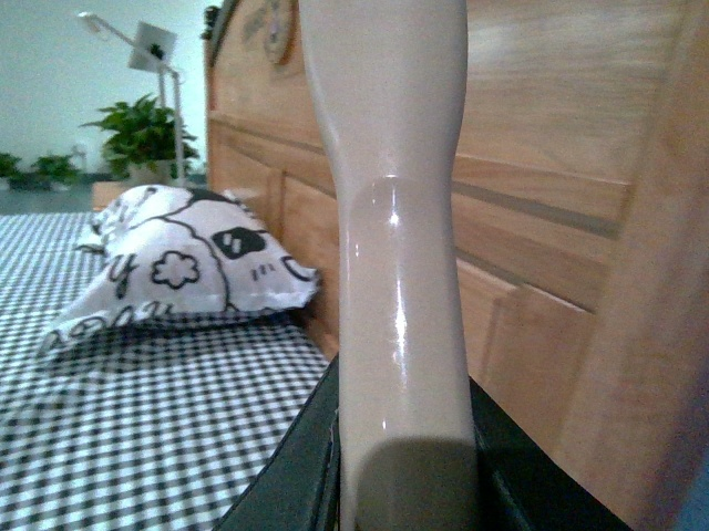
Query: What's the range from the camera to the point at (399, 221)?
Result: ~8.6cm.
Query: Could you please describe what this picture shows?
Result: A smooth, glossy beige object stands upright close to the camera between dark gripper parts, with a checkered bed, a patterned pillow, a wooden headboard and some green plants behind it.
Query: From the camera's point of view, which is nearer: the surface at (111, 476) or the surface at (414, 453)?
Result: The surface at (414, 453).
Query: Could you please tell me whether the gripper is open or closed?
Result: The gripper's dark fingers seem to be closed around or behind the beige object, though it hides most of them.
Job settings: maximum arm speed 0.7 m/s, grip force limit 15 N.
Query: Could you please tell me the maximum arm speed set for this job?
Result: The maximum arm speed is 0.7 m/s.
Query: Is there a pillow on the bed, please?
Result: Yes, there is.
